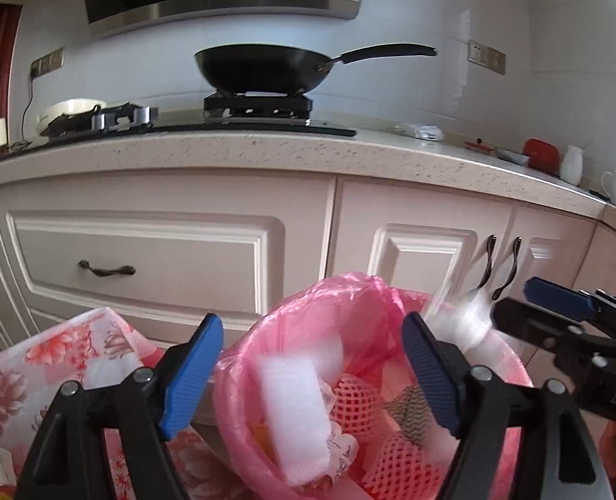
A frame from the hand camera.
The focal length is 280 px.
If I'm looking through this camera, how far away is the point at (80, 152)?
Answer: 0.283 m.
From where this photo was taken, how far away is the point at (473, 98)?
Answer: 0.779 m.
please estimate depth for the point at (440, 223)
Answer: 0.376 m.
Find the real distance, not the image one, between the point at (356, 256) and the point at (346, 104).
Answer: 0.620 m.
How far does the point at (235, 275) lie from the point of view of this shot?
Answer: 0.409 m.
